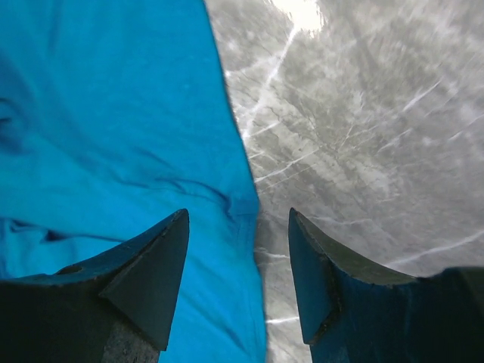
- What about the cloth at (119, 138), within 20 cm of the jaw tips? Return a boolean.
- true
